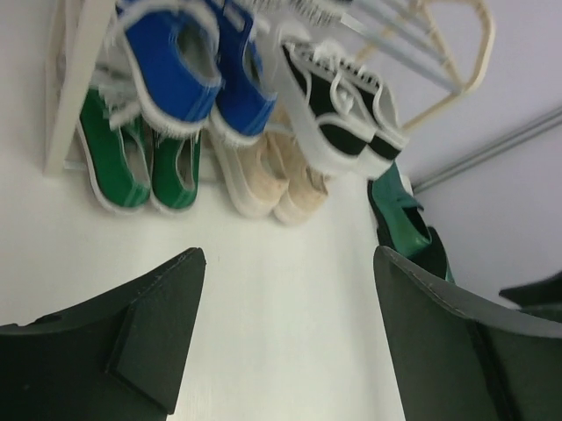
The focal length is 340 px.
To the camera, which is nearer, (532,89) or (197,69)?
(197,69)

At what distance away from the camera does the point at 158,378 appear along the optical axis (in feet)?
0.32

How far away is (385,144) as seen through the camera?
1.547 feet

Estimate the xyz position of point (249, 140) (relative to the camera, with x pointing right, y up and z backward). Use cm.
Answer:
(-3.9, 7.7, -37.5)

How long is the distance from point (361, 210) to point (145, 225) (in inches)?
20.35

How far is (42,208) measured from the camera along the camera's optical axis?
0.41 m

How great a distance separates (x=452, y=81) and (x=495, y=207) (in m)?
0.56

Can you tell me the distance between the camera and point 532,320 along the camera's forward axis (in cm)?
6.8

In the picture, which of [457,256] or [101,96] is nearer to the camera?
[101,96]

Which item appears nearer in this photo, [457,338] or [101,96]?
[457,338]

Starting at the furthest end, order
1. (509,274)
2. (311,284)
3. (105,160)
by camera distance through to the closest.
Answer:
(509,274) → (311,284) → (105,160)

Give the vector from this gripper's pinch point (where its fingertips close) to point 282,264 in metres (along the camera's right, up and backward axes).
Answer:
(-0.007, -0.075, -0.460)

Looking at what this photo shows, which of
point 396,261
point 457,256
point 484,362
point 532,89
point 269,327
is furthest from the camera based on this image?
point 457,256

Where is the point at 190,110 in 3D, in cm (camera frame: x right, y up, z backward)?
(-8.6, 9.2, -31.1)

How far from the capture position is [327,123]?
0.42 m

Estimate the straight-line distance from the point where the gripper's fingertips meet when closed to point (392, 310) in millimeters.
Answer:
49

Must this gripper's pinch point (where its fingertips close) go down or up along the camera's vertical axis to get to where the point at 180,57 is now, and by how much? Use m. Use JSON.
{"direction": "up", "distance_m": 0.152}

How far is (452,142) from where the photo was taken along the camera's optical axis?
0.93 m

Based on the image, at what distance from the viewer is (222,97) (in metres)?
0.35

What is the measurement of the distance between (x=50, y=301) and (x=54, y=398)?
0.40 meters

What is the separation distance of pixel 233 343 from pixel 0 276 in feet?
0.95

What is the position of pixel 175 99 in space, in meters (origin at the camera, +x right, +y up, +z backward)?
(-0.099, 0.100, -0.306)

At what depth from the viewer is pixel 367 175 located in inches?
20.17

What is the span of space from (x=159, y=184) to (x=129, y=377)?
39.8 centimetres

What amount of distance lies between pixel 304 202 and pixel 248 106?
0.879 feet

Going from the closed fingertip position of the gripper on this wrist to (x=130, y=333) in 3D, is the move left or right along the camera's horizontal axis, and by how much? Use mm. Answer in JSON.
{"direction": "left", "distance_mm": 38}

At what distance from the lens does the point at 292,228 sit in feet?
2.17
